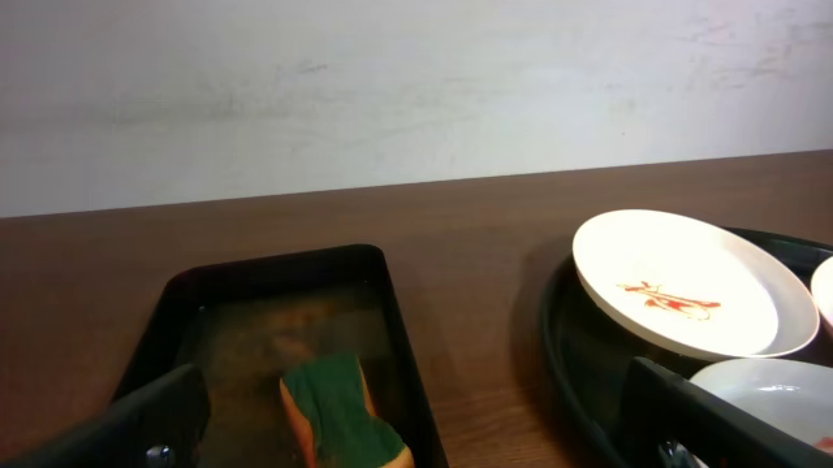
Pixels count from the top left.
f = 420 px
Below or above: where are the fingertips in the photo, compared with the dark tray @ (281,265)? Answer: In the photo, the fingertips are below the dark tray @ (281,265).
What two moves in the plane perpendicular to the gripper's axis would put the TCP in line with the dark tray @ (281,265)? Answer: To center the dark tray @ (281,265) on the tool axis, the gripper moves 12.5 cm to the left and 12.3 cm down.
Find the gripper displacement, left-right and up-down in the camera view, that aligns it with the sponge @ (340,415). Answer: That's 4.6 cm to the left and 13.3 cm down.
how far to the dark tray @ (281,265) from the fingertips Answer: approx 31.7 cm
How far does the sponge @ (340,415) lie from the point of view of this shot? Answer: Depth: 24.9 cm.
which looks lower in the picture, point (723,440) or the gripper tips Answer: In the picture, point (723,440) appears lower than the gripper tips.
